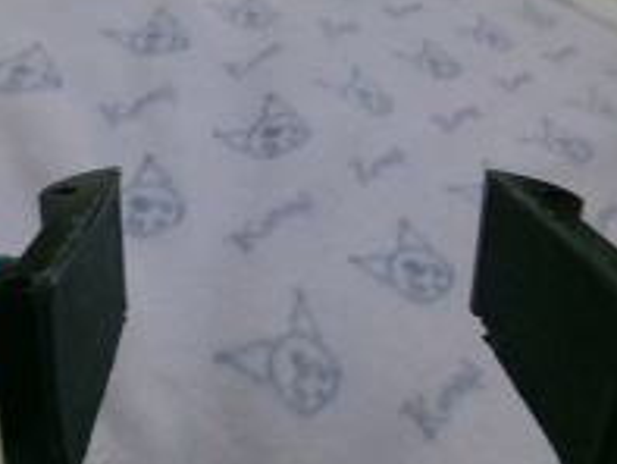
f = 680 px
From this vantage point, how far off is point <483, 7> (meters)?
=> Estimated at 0.36 m.
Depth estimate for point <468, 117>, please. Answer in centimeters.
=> Roughly 27 cm.
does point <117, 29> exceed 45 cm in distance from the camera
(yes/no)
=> no
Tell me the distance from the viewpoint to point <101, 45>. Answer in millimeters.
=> 224 mm.
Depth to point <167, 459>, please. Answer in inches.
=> Approximately 5 in.
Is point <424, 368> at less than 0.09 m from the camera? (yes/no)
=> no
